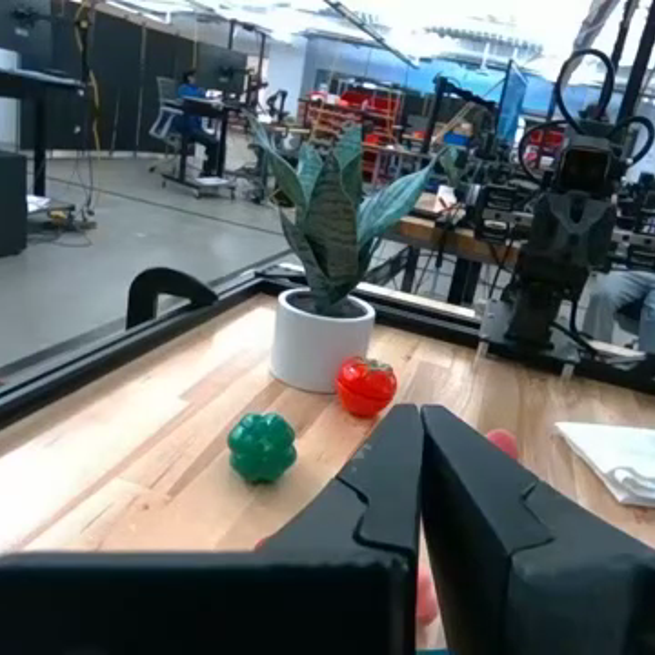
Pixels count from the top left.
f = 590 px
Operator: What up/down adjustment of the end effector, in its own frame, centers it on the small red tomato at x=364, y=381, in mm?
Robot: 160 mm down.
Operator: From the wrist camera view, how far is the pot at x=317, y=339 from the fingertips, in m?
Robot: 0.440 m.
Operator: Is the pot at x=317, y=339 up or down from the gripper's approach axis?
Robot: Down.
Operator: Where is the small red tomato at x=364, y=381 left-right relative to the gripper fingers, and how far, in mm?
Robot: 20 mm left.
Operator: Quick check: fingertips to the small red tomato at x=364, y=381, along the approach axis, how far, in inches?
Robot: 14.7 in.
